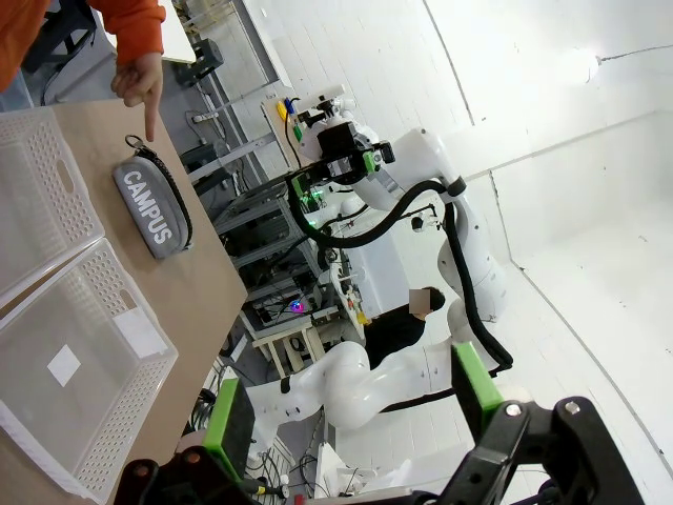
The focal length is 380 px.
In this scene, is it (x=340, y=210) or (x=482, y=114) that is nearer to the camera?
(x=340, y=210)

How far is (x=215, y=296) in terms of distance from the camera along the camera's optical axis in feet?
2.852

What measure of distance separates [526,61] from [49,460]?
437.1 centimetres

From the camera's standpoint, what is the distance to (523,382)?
8.939 ft

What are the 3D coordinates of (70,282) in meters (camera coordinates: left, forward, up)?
(0.384, 0.455, -0.034)

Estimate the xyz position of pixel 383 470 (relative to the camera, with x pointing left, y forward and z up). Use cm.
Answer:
(-15.8, 120.3, -74.9)

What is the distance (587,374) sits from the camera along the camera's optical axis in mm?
2422

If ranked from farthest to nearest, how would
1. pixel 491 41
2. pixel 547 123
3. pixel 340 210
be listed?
1. pixel 547 123
2. pixel 491 41
3. pixel 340 210

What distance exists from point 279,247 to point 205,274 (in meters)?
1.673

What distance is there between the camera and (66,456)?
335 mm

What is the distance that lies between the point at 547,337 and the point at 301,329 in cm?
213.8

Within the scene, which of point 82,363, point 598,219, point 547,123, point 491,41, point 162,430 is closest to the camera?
point 82,363

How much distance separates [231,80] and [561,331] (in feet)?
13.340

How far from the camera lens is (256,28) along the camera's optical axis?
259.3cm

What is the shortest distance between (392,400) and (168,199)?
0.630 metres

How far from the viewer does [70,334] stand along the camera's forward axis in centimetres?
42.5

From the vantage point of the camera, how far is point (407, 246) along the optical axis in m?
3.967

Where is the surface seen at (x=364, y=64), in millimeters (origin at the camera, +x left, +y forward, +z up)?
(-258, 3486, 1936)

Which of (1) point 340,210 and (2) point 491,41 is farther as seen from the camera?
(2) point 491,41

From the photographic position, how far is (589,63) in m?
2.519

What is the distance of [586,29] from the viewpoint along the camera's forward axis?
298.0 cm

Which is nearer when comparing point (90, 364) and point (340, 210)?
point (90, 364)

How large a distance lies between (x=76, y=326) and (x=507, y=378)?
311.3 centimetres
